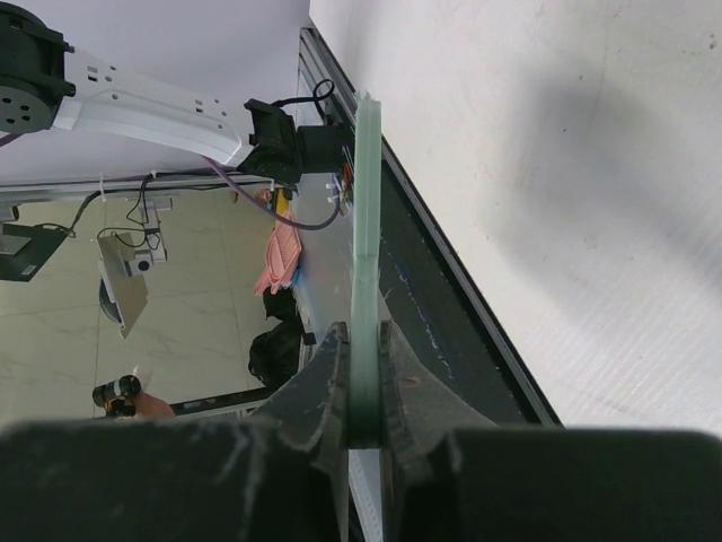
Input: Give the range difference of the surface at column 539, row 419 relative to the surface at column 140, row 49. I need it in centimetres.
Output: -44.8
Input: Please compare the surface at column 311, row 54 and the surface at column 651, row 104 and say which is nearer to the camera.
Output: surface at column 651, row 104
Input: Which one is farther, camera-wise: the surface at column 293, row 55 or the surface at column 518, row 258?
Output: surface at column 293, row 55
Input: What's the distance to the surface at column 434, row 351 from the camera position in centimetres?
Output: 46.6
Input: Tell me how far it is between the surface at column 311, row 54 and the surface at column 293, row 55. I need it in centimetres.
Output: 10.8
